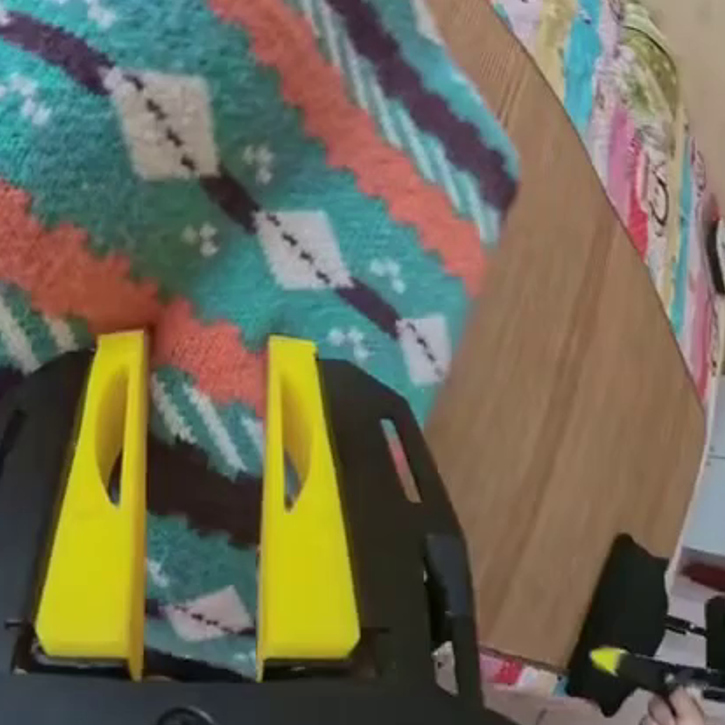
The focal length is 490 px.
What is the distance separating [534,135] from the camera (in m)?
0.666

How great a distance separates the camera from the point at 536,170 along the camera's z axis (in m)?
0.665

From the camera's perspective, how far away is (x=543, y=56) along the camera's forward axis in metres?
0.707

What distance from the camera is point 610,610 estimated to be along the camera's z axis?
33.62 inches

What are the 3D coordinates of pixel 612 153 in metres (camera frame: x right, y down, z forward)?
(0.510, -0.387, 0.879)

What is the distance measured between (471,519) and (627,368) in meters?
0.527

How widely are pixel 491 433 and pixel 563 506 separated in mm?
253

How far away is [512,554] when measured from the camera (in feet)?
2.182

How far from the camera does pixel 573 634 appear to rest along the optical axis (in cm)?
85.0

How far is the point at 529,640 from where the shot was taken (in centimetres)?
73.2

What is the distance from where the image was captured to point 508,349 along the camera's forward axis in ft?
2.077

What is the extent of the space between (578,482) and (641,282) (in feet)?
1.427

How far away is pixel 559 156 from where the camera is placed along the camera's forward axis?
0.717 m

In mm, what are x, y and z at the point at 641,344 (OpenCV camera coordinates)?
(571, -32, 946)

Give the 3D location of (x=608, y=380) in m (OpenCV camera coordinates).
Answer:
(0.440, 0.033, 0.846)

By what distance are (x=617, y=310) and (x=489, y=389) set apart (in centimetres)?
42.3
